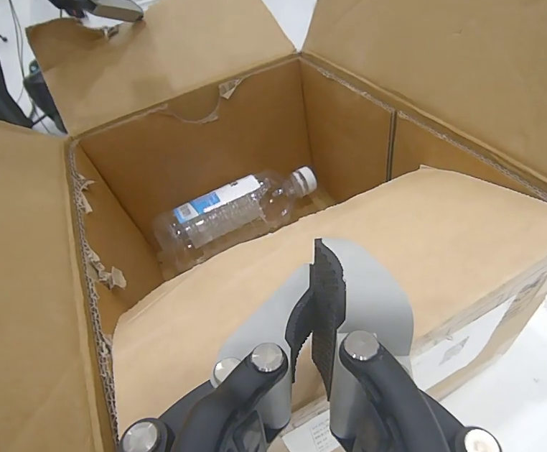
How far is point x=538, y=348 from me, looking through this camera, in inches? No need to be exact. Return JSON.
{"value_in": 10}
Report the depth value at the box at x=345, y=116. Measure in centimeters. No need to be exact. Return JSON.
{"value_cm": 31}
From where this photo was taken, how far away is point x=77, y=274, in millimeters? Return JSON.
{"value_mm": 196}
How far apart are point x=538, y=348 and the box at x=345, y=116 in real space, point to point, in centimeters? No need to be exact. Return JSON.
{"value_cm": 26}
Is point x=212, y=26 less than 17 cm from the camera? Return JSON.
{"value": false}
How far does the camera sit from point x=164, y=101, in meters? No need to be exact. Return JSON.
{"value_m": 0.33}
